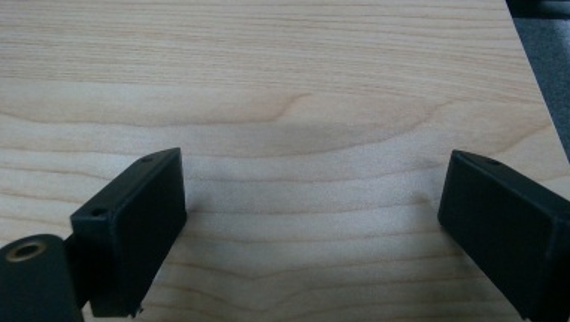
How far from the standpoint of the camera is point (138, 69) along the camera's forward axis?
13.0 centimetres

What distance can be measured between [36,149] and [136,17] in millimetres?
71

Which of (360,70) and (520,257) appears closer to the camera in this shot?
(520,257)

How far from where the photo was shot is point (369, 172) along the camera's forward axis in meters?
0.111

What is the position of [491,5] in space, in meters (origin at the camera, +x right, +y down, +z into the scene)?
(0.095, -0.072, 0.148)

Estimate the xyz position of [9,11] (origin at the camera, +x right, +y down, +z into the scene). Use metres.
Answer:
(-0.127, -0.069, 0.145)

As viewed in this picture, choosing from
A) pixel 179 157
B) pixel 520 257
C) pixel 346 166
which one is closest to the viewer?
pixel 520 257

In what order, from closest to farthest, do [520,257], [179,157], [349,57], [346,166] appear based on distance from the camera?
[520,257] → [179,157] → [346,166] → [349,57]

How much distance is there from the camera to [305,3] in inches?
5.82

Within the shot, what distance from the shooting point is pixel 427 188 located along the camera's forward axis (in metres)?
0.109

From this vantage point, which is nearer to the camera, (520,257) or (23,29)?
(520,257)

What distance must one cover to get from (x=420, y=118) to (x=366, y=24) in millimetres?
51

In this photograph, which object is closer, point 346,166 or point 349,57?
point 346,166

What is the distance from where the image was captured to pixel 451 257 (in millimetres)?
99

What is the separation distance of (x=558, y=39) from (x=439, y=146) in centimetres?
124.0

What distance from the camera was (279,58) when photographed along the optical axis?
13.3 cm

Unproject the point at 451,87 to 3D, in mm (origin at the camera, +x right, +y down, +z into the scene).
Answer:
(65, -29, 127)

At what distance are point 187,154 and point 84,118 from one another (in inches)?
1.72

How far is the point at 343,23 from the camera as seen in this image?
142 millimetres

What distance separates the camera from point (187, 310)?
0.092 meters

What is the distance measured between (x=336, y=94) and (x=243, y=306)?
0.081 metres

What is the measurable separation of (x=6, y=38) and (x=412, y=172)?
177 millimetres

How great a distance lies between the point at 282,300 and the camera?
93mm
